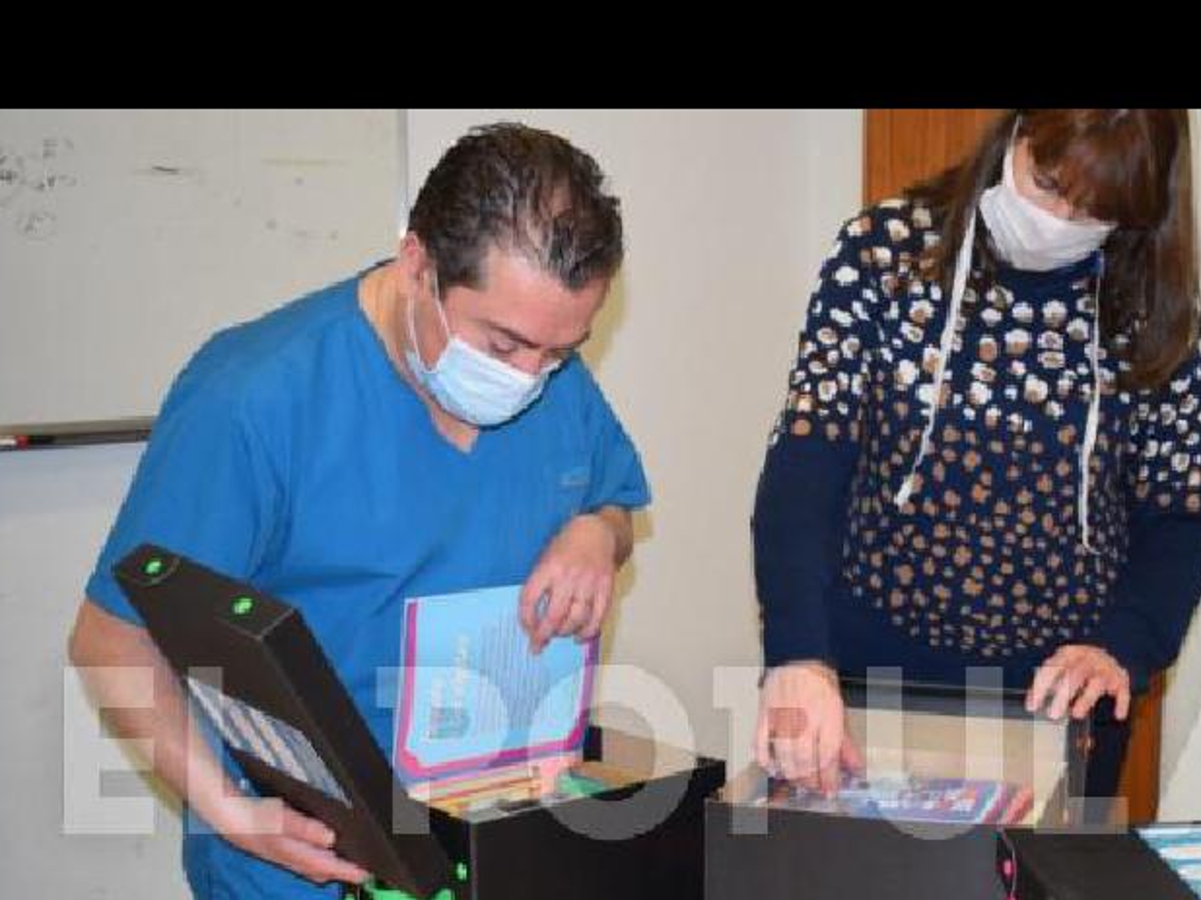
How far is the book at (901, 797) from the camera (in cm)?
112.1
